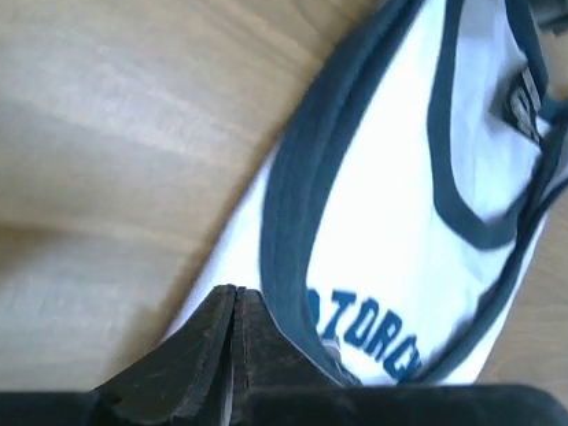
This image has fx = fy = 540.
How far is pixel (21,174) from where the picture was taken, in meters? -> 0.14 m
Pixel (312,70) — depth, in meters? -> 0.21 m
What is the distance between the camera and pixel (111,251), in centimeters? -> 17 cm
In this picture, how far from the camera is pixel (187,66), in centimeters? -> 17 cm
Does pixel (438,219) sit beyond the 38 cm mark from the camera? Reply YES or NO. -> NO
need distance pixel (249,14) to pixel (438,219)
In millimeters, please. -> 149 mm
